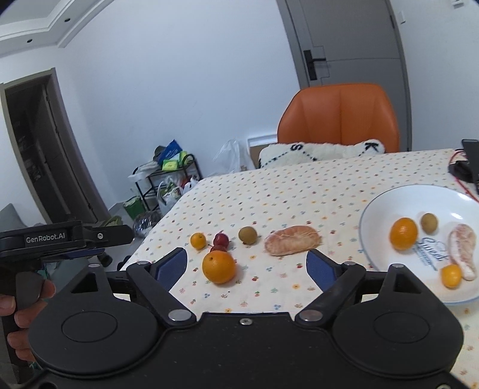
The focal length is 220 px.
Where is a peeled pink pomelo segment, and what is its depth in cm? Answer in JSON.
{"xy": [293, 239], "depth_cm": 28.3}
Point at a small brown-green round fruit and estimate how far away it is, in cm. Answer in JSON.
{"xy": [248, 235], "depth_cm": 31.5}
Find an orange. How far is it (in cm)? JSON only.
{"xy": [218, 266], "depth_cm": 25.4}
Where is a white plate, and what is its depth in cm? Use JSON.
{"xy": [424, 262], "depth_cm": 18.8}
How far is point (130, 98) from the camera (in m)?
1.78
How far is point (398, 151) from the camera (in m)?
0.58
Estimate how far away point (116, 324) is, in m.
0.05
